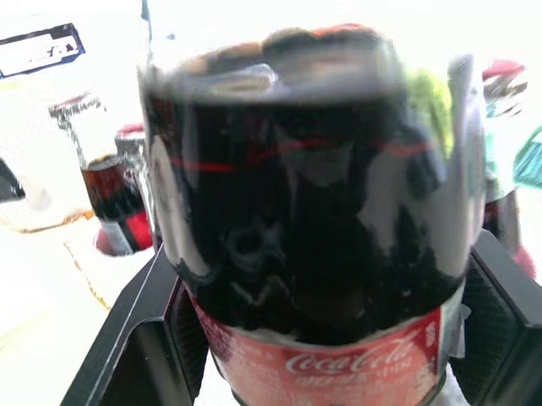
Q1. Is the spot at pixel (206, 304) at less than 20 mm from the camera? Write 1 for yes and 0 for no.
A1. 0

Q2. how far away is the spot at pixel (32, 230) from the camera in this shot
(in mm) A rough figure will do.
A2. 432

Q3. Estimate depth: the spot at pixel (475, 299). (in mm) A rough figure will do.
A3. 65

